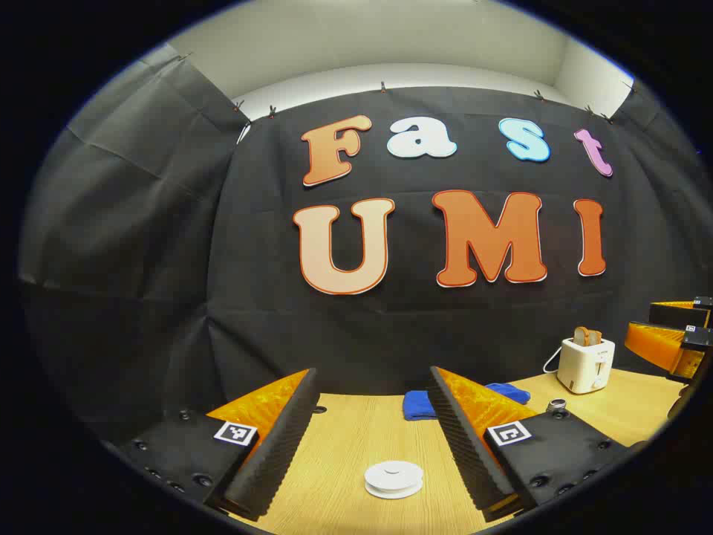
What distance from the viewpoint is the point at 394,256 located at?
0.696 meters

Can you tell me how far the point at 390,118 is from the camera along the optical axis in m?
0.754

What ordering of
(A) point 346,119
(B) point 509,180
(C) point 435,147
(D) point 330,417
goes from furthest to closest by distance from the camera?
(A) point 346,119 > (C) point 435,147 > (B) point 509,180 > (D) point 330,417

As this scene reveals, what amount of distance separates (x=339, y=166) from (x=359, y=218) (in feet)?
0.794

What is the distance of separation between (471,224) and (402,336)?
1.438 feet

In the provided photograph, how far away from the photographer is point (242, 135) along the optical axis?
0.890m

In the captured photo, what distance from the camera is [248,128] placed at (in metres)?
0.896

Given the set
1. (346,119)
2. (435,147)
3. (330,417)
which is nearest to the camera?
(330,417)

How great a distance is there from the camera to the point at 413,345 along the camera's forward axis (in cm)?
67.4

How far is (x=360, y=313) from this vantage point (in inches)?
27.90

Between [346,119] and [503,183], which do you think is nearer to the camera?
[503,183]

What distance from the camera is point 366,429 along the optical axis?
46.4cm

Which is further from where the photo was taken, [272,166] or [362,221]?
[272,166]

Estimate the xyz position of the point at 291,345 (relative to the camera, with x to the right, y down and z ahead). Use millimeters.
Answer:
(-222, 299, 743)

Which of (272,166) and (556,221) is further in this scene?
(272,166)

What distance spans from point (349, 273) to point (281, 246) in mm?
265

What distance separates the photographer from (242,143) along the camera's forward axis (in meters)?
0.854

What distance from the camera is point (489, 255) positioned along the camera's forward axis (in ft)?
2.071

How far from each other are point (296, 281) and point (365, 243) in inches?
10.39

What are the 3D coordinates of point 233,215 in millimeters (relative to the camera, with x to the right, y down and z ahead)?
(-465, -224, 793)

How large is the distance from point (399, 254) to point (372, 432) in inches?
22.28

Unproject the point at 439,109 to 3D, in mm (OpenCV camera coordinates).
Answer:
(317, -720, 708)

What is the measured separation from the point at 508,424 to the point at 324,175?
2.822ft
